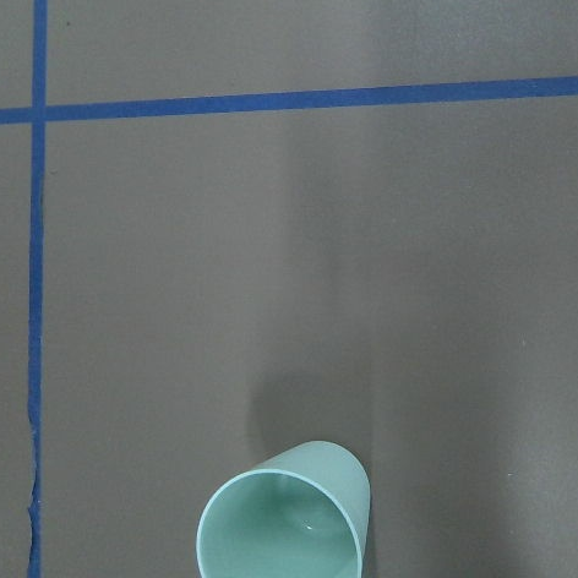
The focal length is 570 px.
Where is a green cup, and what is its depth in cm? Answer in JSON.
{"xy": [292, 517], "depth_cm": 33.3}
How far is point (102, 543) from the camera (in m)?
0.36
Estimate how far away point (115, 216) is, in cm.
35.8
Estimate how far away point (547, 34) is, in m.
0.31
